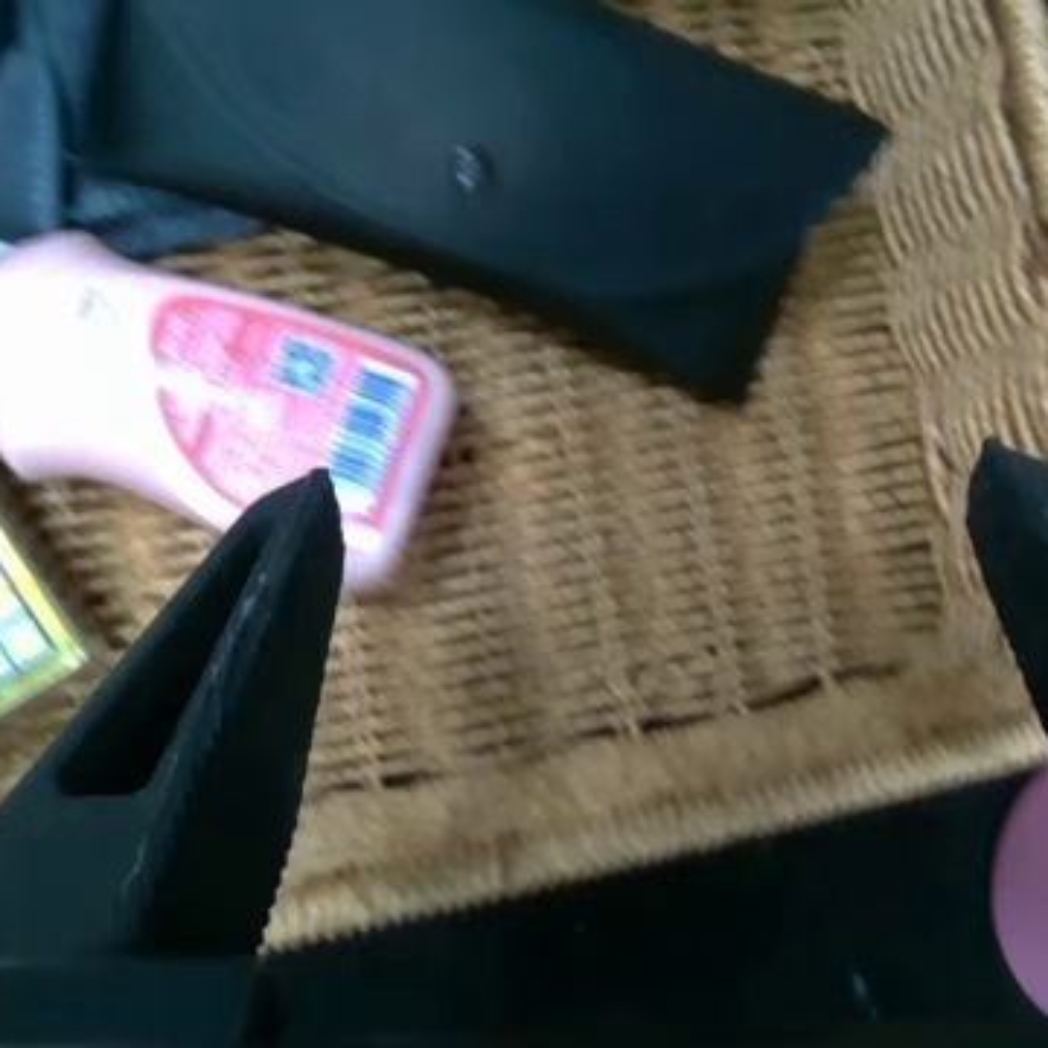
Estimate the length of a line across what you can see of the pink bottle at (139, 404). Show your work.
Physical span ≈ 4.4 cm
Opposite edges: (113, 481), (184, 277)
Span in pixels = √((184 − 113)² + (481 − 277)²) = 216 px
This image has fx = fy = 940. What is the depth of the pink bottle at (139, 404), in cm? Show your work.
Distance from the camera = focal length × physical span / span in pixels = 940 × 4.4 / 216 = 19.1 cm
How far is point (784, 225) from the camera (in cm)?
20.8
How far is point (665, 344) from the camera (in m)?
0.218
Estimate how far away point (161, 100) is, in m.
0.193
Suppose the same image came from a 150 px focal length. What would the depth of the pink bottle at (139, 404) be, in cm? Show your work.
Distance from the camera = focal length × physical span / span in pixels = 150 × 4.4 / 216 = 3.1 cm
